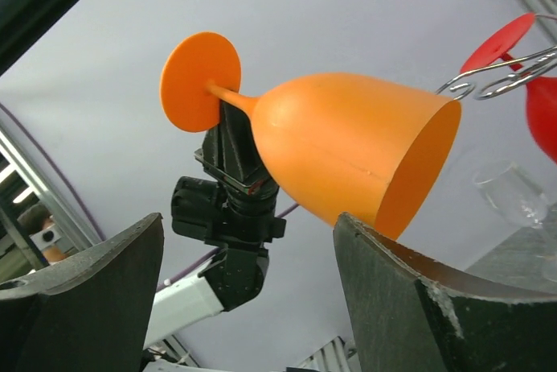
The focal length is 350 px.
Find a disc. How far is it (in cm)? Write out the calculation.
Pixel: (202, 62)
Edges: (172, 123), (226, 39)
Apparent size = √((226 - 172)² + (123 - 39)²) = 100 px
Real size ≈ 8.1 cm
Distance = focal length · real size / apparent size = 350 · 8.1 / 100 = 28.4 cm
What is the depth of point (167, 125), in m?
0.75
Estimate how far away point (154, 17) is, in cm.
73.4
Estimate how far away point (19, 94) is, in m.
0.77
